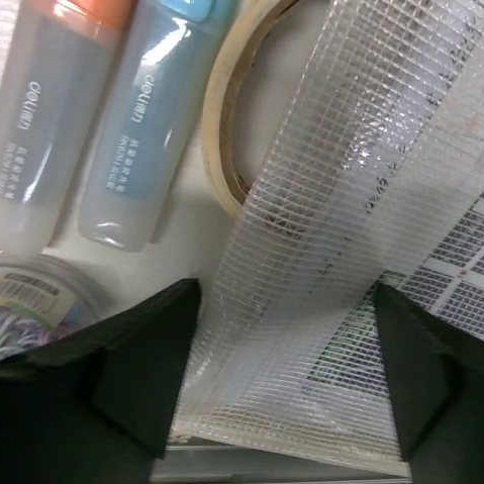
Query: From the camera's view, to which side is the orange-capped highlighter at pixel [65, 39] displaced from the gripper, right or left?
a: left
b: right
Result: a
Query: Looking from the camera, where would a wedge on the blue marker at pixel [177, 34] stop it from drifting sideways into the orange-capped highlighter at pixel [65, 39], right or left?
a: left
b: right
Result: a
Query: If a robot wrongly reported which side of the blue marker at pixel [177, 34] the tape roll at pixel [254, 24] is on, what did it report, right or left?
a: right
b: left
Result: b
